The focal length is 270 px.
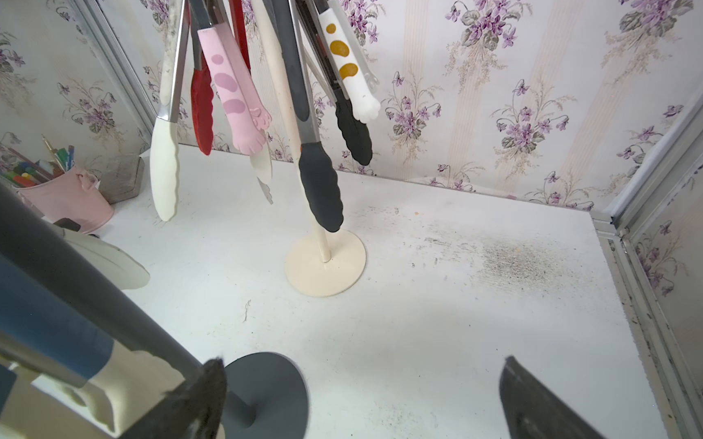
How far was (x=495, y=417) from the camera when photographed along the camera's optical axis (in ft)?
1.00

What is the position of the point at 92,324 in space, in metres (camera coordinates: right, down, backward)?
(-0.100, 0.038, -0.108)

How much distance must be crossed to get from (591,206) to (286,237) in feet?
2.01

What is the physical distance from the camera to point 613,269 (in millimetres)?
444

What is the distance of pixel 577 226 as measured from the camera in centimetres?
49.3

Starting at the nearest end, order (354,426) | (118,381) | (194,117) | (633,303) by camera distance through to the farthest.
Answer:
(118,381) → (194,117) → (354,426) → (633,303)

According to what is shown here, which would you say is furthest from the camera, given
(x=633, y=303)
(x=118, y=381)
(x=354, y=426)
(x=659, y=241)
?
(x=659, y=241)

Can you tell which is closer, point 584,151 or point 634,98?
point 634,98

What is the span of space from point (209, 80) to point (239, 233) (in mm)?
311

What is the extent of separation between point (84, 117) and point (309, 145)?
0.81 meters

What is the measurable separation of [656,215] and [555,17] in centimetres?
36.0

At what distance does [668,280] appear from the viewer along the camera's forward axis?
423mm

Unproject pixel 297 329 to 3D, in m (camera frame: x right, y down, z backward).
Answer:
(-0.076, 0.146, -0.394)

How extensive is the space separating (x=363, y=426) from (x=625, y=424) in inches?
11.19

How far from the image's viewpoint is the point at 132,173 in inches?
26.47

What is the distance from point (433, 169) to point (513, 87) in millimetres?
210

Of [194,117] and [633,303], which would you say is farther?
[633,303]

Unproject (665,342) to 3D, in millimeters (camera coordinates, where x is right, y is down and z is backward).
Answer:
(463, 169, -394)

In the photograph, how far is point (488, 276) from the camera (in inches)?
17.01

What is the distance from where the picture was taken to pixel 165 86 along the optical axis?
0.776 ft

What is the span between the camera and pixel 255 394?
13.27 inches

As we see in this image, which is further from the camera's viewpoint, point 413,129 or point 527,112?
point 413,129

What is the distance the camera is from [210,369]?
90mm
